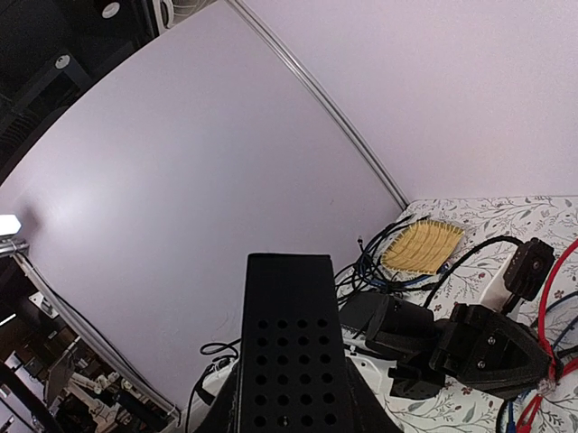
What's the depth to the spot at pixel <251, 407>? 6.8 centimeters
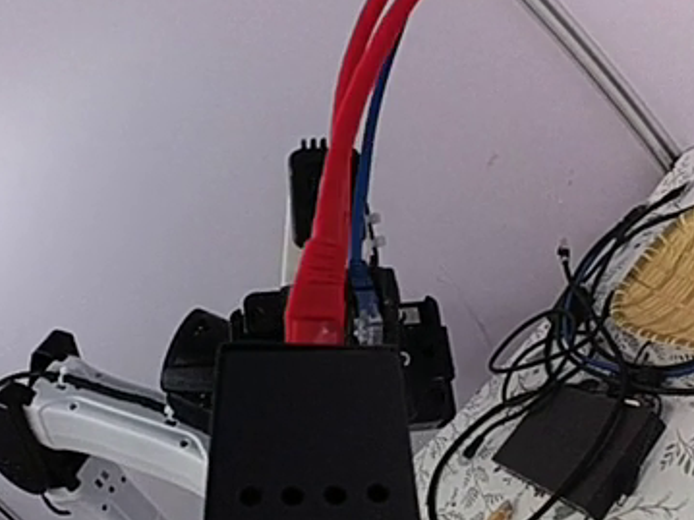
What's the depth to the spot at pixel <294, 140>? 78.7 centimeters
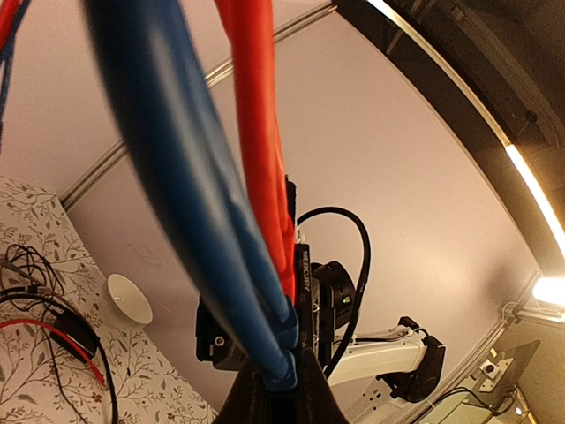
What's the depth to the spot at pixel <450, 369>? 65.2 centimeters
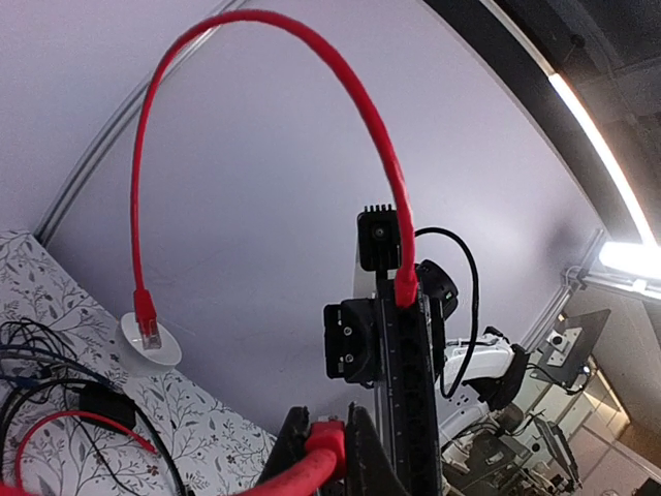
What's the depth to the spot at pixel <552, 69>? 156.9 centimeters
